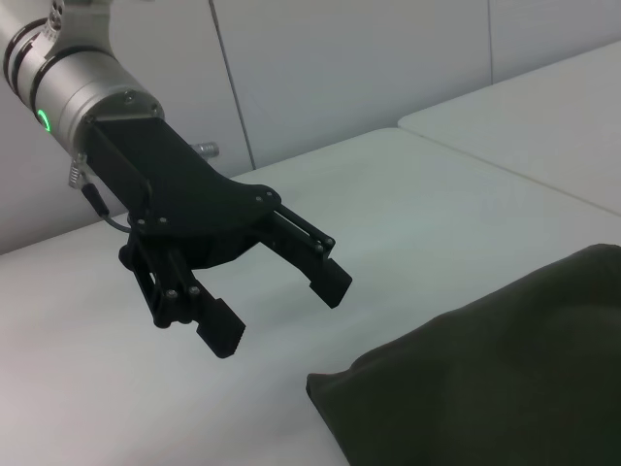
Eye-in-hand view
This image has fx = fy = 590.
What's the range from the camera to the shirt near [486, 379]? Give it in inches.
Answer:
~13.9 inches.
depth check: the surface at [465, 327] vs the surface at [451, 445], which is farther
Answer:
The surface at [465, 327].
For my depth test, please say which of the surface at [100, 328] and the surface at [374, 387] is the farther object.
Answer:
The surface at [100, 328].
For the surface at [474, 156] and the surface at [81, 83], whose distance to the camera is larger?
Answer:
The surface at [474, 156].
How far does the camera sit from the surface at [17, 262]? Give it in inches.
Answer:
~24.9 inches.
